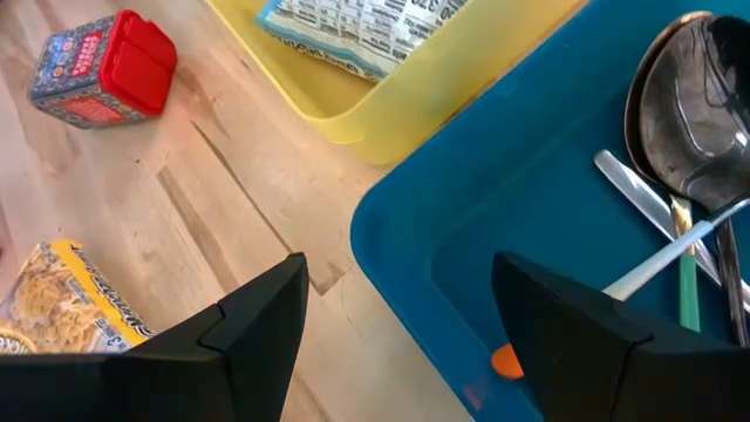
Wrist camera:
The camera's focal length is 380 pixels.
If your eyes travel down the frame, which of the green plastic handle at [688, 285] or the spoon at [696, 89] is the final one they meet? the green plastic handle
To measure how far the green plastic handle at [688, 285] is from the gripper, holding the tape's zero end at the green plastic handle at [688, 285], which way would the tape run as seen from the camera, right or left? left
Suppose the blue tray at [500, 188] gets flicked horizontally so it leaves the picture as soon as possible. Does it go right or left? right
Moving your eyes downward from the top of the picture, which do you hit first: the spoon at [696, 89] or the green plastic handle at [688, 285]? the spoon
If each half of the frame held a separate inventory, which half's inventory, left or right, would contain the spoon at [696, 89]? right
